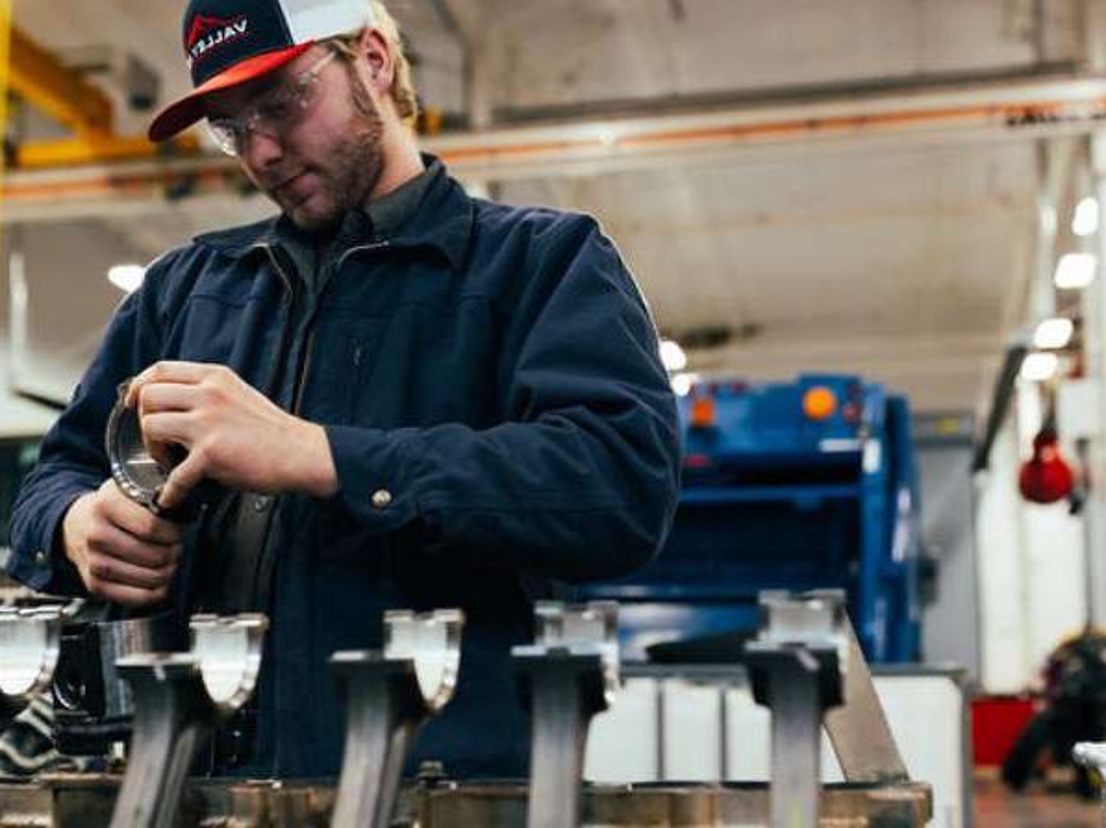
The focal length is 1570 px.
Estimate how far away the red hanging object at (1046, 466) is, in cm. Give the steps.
Edge pixels: (1046, 428), (1046, 505)
Real size ≈ 36.2 cm
Apparent size = 505 - 428 = 77 px
Depth = focal length × real size / apparent size = 1570 × 36.2 / 77 = 738.1 cm
